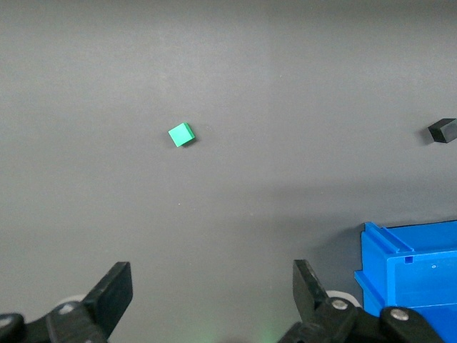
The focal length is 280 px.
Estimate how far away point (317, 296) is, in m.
0.114
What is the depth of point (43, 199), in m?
0.615
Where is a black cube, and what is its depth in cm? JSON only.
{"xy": [442, 130], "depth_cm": 53.0}
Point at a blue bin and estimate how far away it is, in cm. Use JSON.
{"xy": [407, 271], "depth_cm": 62.0}
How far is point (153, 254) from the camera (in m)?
0.630
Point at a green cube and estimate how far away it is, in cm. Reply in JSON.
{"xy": [181, 134], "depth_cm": 55.0}
